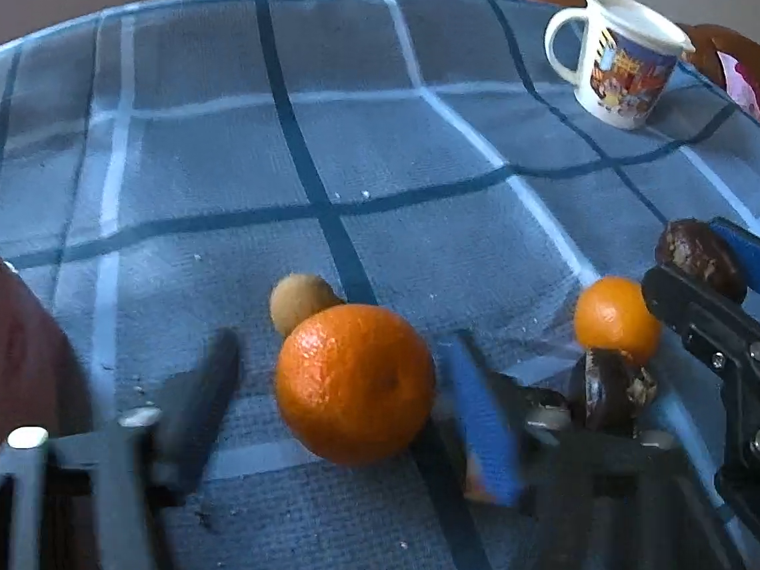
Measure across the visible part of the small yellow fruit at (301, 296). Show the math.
Actual size: about 2.2 cm
Edge pixels: (270, 316), (326, 282)
Apparent size = sqrt((326 - 270)^2 + (316 - 282)^2) = 66 px
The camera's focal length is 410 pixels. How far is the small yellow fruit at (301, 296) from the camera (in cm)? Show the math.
Depth = focal length * actual size / apparent size = 410 * 2.2 / 66 = 13.7 cm
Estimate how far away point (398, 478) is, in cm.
11.1
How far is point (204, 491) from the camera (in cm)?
10.3
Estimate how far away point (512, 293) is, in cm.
16.2
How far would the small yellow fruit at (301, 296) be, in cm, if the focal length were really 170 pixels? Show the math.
Depth = focal length * actual size / apparent size = 170 * 2.2 / 66 = 5.7 cm
